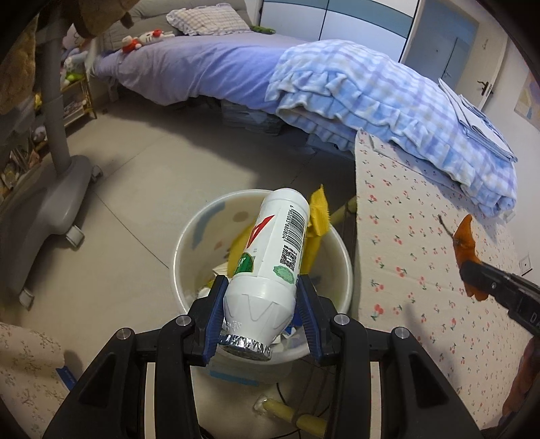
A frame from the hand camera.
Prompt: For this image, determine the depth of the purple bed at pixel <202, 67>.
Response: 53.3 cm

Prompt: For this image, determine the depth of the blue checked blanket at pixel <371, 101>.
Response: 33.9 cm

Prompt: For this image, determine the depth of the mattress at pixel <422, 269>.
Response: 21.8 cm

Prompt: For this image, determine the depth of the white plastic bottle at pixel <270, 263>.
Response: 11.0 cm

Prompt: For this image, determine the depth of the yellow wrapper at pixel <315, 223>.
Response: 18.7 cm

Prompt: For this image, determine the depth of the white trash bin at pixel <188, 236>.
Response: 20.7 cm

